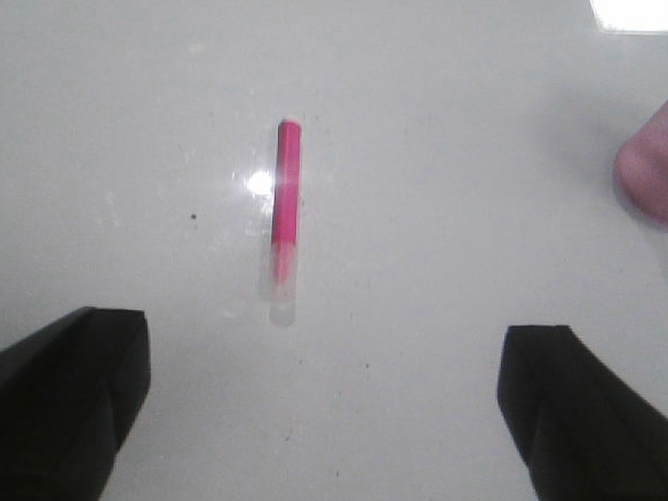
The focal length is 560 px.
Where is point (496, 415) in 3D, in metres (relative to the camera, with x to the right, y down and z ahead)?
(0.090, 0.091, 0.315)

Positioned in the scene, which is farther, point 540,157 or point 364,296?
point 540,157

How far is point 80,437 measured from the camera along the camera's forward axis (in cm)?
7.6

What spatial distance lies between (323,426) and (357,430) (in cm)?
1.9

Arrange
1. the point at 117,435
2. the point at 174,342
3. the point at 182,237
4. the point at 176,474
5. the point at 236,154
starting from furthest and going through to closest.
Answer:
1. the point at 236,154
2. the point at 182,237
3. the point at 174,342
4. the point at 176,474
5. the point at 117,435

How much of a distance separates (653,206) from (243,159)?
0.267 metres

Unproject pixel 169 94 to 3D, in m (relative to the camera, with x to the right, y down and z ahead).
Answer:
(-0.115, -0.109, 0.391)

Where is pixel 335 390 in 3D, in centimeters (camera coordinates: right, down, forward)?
(0.1, 7.8, 31.5)

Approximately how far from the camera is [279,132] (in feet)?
1.217

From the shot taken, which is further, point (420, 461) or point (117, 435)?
point (420, 461)

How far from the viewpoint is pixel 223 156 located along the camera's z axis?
1.221 feet

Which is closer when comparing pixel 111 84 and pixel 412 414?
pixel 412 414

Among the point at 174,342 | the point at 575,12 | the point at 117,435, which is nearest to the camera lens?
the point at 117,435

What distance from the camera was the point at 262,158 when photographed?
0.374 meters

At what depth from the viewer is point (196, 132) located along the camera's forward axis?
1.243ft

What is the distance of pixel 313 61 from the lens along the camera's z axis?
410 mm

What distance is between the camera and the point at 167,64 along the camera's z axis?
401 mm

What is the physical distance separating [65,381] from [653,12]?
20.50 inches

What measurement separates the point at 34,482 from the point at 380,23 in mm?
422

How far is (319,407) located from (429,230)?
130mm

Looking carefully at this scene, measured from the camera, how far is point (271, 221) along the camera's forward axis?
0.354 meters

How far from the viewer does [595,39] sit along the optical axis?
436 mm

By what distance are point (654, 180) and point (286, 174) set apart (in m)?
0.229
